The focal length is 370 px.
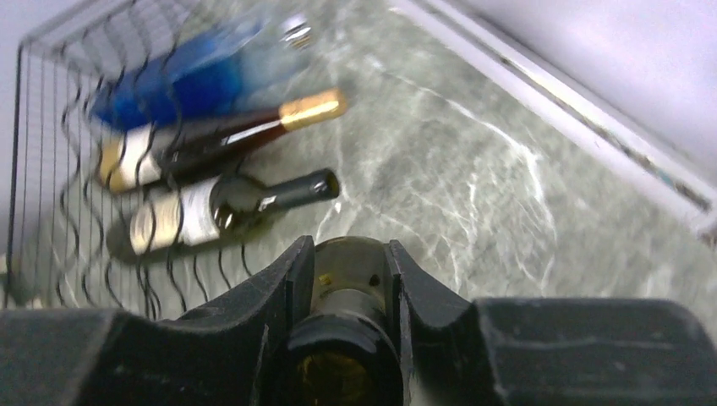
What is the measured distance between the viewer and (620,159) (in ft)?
0.983

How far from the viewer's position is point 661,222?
0.916ft

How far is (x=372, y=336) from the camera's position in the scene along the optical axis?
0.289 feet

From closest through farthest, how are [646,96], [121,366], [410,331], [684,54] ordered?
1. [121,366]
2. [410,331]
3. [684,54]
4. [646,96]

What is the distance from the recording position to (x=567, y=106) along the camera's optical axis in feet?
1.063

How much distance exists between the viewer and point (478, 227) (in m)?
0.331

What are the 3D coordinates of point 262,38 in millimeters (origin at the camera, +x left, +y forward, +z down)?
(105, 374, -167)

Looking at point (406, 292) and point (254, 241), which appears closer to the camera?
point (406, 292)

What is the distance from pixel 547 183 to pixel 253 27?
33.5 centimetres

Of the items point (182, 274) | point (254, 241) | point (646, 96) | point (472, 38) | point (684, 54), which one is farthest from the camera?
point (182, 274)

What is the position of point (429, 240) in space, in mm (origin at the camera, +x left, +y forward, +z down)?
(-60, 347, 37)

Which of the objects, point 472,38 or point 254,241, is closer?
point 472,38

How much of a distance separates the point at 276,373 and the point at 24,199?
0.705 metres

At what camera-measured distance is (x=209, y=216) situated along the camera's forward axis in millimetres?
345

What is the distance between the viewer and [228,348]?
2.26 inches

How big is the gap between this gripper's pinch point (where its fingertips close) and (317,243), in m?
0.249

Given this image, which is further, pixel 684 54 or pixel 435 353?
pixel 684 54

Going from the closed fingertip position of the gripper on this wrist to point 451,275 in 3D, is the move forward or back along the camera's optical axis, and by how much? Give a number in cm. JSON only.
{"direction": "forward", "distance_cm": 18.6}

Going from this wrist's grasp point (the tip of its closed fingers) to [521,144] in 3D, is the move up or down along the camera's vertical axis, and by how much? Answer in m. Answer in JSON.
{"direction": "up", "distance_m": 0.070}

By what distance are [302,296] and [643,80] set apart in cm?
30.5

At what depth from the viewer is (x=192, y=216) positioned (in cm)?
35.3

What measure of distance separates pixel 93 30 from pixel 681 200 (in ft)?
2.173

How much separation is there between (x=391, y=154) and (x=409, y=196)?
1.89 inches

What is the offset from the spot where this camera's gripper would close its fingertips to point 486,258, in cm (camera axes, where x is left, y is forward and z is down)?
(-11.3, 17.6, 3.2)

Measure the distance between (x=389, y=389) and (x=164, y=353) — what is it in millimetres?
56

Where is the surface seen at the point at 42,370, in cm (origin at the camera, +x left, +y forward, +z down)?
(2.7, 3.1, 1.4)

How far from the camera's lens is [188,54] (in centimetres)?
41.1
